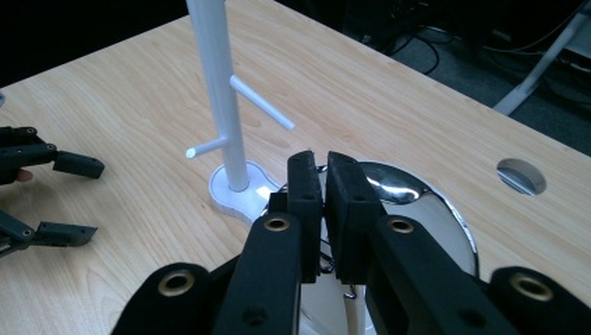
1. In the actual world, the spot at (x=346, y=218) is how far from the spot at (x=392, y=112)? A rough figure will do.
About 335 mm.
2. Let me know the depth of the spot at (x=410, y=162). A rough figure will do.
About 336 mm.
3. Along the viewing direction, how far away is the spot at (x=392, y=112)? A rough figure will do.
About 383 mm.
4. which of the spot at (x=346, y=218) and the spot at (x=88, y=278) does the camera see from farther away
The spot at (x=88, y=278).
